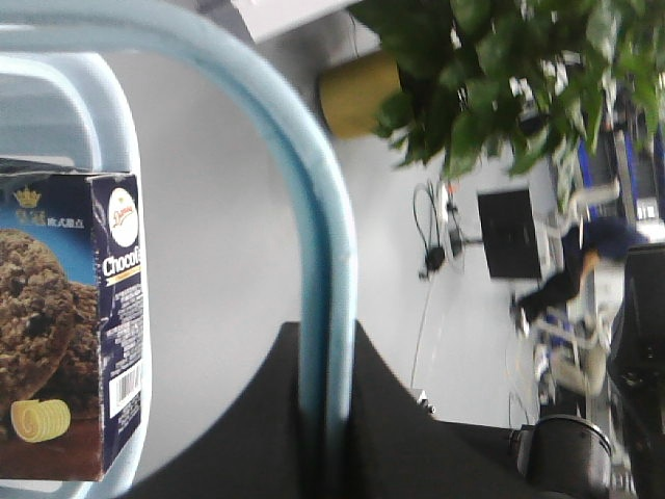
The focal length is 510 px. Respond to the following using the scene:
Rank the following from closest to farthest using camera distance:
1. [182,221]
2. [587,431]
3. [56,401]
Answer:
[56,401] → [587,431] → [182,221]

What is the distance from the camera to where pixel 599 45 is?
3.445 ft

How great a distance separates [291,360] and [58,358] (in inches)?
6.80

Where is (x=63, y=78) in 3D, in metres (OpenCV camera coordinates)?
(-0.116, -0.068, 0.233)

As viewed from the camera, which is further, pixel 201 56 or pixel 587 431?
pixel 587 431

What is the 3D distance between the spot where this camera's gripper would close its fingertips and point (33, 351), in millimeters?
163

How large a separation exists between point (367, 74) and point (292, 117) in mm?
1630

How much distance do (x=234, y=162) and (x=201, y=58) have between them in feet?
4.515

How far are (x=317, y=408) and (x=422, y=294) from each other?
100.89 inches

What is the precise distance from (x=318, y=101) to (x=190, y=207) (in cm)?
69.8

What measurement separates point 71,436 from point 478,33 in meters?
1.282

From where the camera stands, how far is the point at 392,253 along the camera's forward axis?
234.7 centimetres

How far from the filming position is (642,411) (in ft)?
1.103

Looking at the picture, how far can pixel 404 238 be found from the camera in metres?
2.480

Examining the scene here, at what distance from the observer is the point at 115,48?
0.101 metres

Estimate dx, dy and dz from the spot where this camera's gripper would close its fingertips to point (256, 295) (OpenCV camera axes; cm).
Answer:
(-18.9, 15.8, 134.8)

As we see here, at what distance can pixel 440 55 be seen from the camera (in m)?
1.399

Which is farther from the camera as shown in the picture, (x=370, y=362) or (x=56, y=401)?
(x=56, y=401)

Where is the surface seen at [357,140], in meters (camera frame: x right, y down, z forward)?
(0.146, -0.365, 2.108)

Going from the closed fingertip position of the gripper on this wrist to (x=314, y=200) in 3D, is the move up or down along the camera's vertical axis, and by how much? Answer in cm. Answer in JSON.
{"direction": "up", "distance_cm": 3.5}

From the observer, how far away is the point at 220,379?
1385 millimetres

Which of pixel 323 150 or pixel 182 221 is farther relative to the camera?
pixel 182 221

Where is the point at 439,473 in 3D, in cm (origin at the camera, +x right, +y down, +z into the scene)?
(1.4, 2.9, 6.2)

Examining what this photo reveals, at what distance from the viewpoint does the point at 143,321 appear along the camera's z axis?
10.37 inches

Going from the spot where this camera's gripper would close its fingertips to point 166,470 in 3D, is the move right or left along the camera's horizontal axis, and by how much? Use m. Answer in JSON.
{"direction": "left", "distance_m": 0.019}

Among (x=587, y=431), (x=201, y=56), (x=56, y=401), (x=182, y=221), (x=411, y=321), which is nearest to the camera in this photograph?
(x=201, y=56)

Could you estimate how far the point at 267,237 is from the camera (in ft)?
5.017
